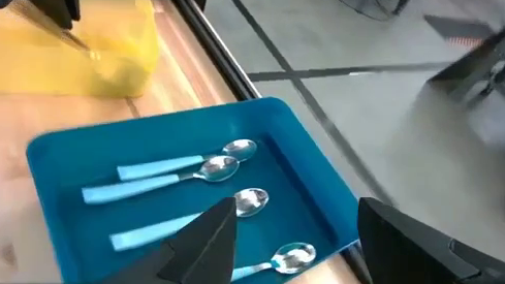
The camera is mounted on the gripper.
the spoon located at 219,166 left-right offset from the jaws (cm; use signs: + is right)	-7.0
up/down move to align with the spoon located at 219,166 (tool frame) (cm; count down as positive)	8.2
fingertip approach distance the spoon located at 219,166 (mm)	241
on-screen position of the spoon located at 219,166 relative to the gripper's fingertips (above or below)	above
